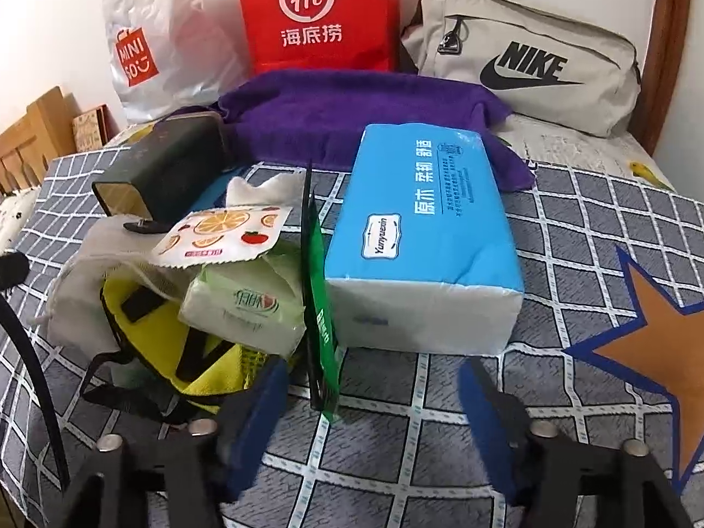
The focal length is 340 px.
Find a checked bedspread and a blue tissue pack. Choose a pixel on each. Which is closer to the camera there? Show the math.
Checked bedspread: at (612, 243), depth: about 22.3 cm
Blue tissue pack: at (424, 254), depth: about 14.0 cm
Comparison: 14.0 < 22.3
Closer: blue tissue pack
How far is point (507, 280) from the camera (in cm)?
13.3
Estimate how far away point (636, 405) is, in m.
0.129
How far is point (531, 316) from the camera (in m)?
0.180
